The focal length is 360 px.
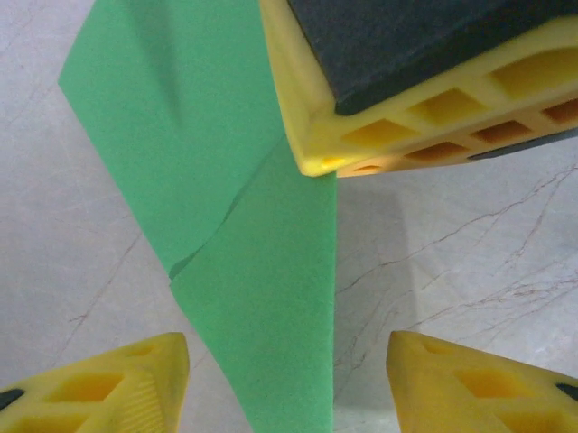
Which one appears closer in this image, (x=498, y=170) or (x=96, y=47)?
(x=498, y=170)

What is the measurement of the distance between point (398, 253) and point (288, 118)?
0.266 feet

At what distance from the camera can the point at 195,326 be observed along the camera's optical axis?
0.137m

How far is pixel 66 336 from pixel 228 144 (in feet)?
0.339

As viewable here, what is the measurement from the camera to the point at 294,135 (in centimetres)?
6.9

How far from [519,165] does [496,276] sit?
0.140ft

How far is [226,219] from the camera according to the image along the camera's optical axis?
131mm

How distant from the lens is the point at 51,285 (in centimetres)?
15.0

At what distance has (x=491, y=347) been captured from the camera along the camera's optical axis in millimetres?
122

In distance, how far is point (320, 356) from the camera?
0.110m

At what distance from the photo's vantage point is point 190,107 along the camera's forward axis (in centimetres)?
14.3

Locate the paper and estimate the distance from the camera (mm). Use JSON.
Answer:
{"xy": [252, 298], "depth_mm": 119}

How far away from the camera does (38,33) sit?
17.4cm

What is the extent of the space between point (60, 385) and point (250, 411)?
0.078 metres

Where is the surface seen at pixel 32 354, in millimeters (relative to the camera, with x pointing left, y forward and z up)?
(104, 145, -57)

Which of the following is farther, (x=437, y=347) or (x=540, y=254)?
(x=540, y=254)

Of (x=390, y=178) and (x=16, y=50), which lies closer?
(x=390, y=178)

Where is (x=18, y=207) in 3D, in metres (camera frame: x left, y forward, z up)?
(0.120, 0.158, 0.004)
